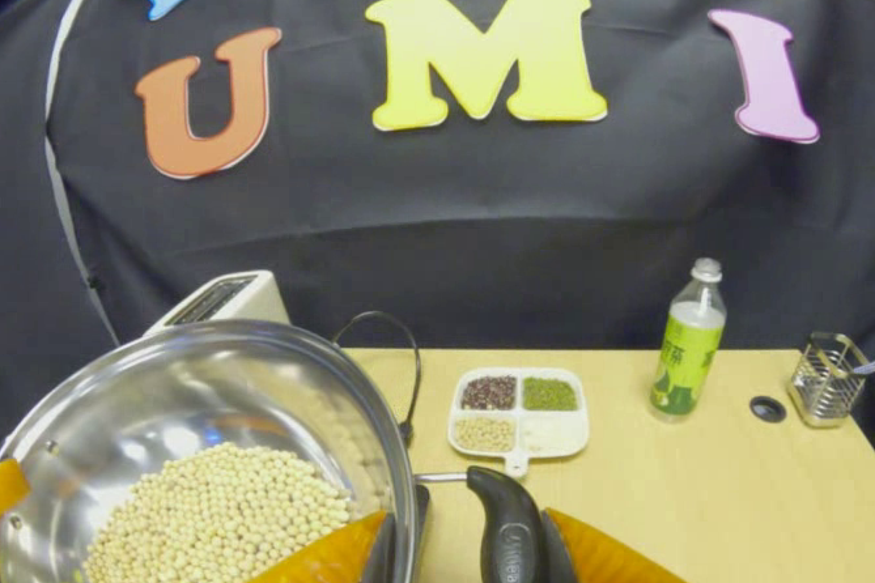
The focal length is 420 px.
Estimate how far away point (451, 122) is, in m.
0.54
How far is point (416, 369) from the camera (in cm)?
57.2
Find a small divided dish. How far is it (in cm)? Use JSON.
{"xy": [546, 433], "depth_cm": 45.3}
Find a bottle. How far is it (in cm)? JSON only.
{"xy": [697, 313], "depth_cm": 37.9}
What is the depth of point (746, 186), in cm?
51.7
